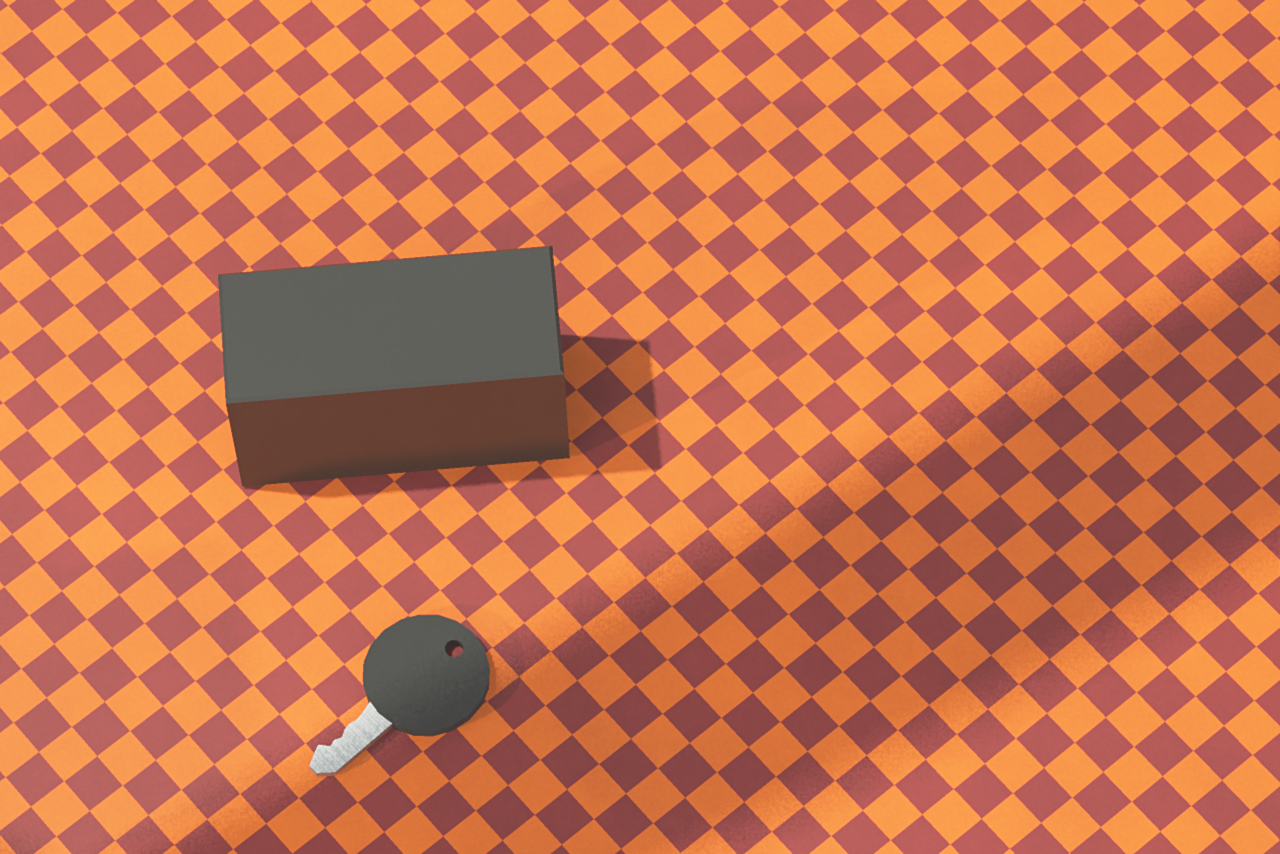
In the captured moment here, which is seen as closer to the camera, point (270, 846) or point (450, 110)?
point (270, 846)

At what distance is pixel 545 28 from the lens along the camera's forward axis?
3.863 feet

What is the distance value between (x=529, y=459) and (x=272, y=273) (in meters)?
0.072

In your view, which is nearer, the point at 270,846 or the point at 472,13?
the point at 270,846

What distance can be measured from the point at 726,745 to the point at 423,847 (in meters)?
0.068

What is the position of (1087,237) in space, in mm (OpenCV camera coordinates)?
(100, -42, 1152)

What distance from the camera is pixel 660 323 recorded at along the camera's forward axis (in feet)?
3.753

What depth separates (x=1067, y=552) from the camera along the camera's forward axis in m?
1.118

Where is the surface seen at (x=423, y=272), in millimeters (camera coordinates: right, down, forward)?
(-46, -33, 1102)

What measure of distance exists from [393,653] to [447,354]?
0.217 ft

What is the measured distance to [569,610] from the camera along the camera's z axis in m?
1.114

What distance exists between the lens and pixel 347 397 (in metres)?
1.093

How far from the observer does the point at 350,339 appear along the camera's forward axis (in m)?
1.096

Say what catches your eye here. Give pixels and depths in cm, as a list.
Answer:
- box (394, 365): 109.3 cm

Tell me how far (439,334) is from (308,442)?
0.040m

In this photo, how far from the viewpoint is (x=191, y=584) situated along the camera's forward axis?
3.669ft

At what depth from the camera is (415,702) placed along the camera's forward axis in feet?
3.616
